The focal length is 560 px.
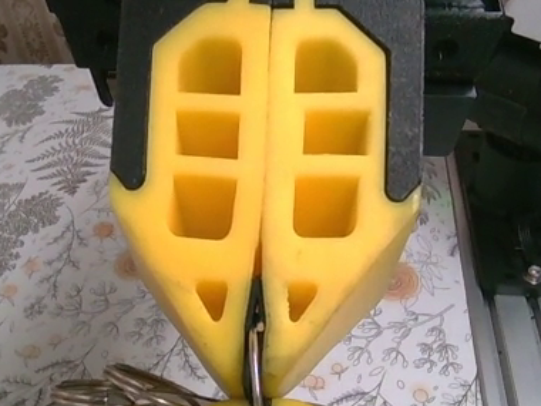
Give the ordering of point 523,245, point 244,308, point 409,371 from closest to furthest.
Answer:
point 244,308
point 409,371
point 523,245

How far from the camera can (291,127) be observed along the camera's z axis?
0.299ft

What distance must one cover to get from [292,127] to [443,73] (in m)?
0.06

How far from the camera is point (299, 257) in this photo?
0.282 feet

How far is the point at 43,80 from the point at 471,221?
547 mm

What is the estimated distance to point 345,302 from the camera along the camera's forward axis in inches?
3.41

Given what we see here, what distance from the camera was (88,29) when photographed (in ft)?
0.43

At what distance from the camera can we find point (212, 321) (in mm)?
85

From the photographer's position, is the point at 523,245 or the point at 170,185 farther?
the point at 523,245

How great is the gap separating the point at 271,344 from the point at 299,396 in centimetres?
28.7

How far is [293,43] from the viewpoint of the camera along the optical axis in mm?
95

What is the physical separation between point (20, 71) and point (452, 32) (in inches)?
28.43

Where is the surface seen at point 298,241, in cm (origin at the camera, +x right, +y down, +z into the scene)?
(0.4, 0.6, 8.7)

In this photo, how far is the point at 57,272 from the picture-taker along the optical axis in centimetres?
44.5

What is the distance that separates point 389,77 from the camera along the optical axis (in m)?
0.09

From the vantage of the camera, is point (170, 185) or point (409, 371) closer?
point (170, 185)

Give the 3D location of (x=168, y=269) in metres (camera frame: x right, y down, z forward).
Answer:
(-0.016, 0.010, 0.086)
